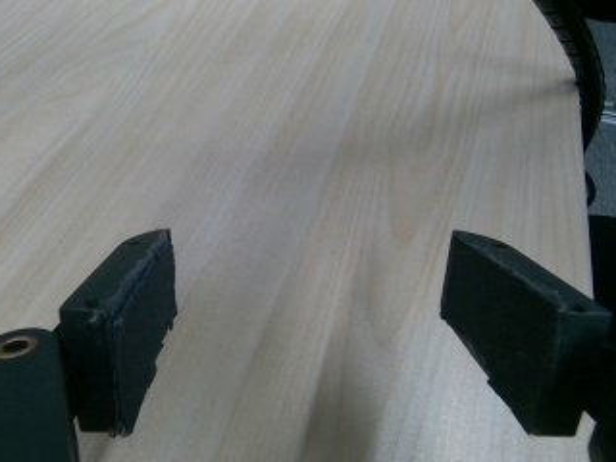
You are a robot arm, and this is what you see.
The surface at column 124, row 426 lies at a distance from the surface at column 333, row 25 of about 0.243 m.
The surface at column 29, row 424 lies at a distance from the surface at column 511, row 131 of about 0.217 m.
The surface at column 154, row 420 lies at a distance from the surface at column 218, row 384 of about 0.022 m.
From the lens, the surface at column 218, row 384 is about 0.132 m away.
The photo places the surface at column 511, row 131 at a depth of 0.206 m.
